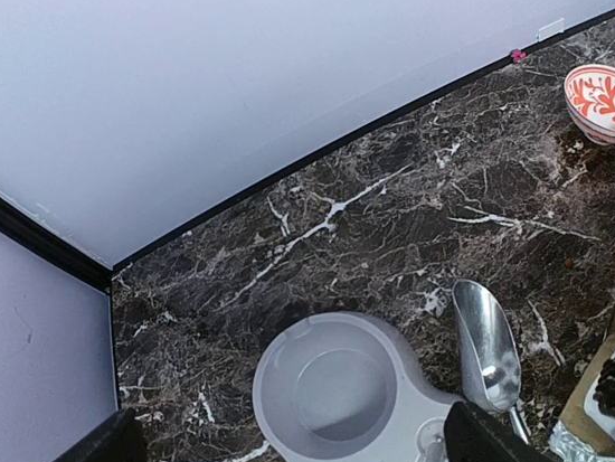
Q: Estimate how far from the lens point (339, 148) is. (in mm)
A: 510 mm
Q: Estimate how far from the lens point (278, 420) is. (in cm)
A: 31.7 cm
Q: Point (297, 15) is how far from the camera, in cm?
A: 37.8 cm
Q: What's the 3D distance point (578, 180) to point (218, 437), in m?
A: 0.482 m
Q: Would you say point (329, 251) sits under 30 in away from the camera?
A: yep
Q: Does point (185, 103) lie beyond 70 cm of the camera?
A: nope
